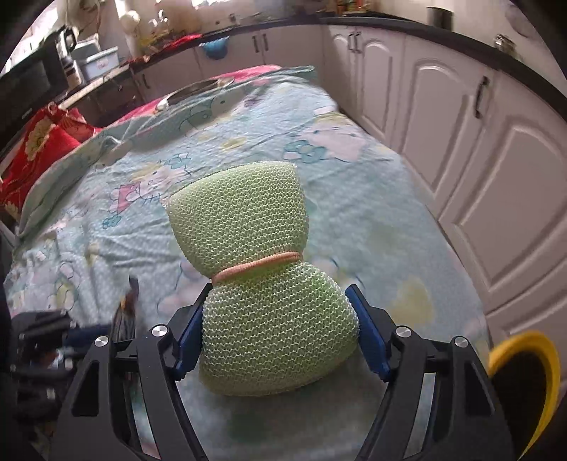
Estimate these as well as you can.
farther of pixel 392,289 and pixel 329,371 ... Pixel 392,289
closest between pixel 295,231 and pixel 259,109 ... Pixel 295,231
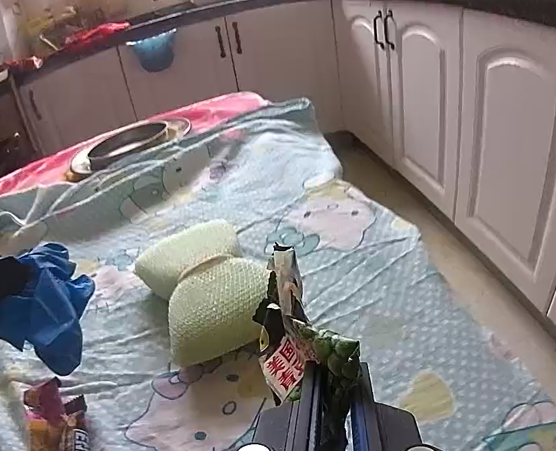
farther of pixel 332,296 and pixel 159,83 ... Pixel 159,83
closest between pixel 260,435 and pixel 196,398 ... Pixel 260,435
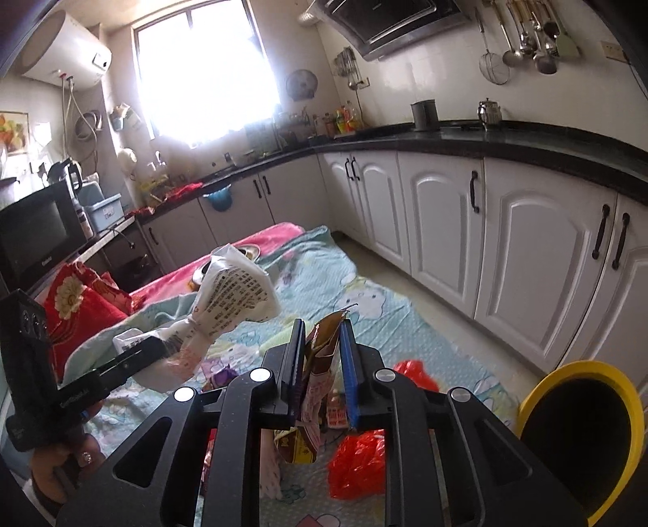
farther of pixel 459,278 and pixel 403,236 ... Pixel 403,236
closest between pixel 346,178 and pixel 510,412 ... Pixel 510,412
